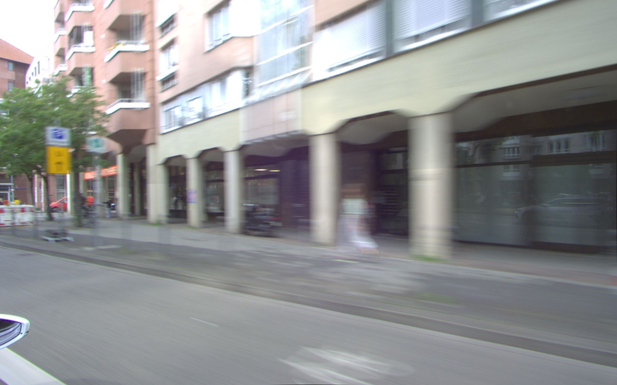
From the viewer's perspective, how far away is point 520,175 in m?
8.24

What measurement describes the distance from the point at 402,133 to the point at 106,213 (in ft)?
75.8

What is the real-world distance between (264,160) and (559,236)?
1115 cm

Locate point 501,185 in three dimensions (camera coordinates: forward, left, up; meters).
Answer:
(8.52, -5.19, 0.33)

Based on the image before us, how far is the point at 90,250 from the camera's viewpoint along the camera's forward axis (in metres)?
8.82

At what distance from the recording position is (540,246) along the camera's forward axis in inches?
311

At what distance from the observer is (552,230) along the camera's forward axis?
779cm

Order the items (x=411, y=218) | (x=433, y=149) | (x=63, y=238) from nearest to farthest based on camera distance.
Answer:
(x=433, y=149)
(x=63, y=238)
(x=411, y=218)

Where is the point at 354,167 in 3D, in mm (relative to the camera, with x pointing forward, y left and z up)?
(11242, -1613, 1042)

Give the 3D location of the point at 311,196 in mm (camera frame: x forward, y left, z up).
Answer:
(12786, -92, 75)

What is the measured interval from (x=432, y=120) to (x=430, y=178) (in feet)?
4.08

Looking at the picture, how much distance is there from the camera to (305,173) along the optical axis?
1296 centimetres

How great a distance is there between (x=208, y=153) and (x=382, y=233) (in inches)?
330

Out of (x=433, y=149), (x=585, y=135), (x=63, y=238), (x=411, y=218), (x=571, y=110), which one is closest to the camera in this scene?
(x=433, y=149)

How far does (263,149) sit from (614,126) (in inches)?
408

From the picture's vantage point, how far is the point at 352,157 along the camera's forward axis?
37.4 feet

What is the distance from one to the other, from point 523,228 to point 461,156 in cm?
381

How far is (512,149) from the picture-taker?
10.9 metres

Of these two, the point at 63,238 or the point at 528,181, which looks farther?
the point at 63,238

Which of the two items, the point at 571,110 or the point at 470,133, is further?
the point at 470,133

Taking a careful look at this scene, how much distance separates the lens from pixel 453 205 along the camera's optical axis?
9.37 metres

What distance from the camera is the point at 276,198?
46.5 feet

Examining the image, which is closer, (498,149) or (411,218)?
(498,149)
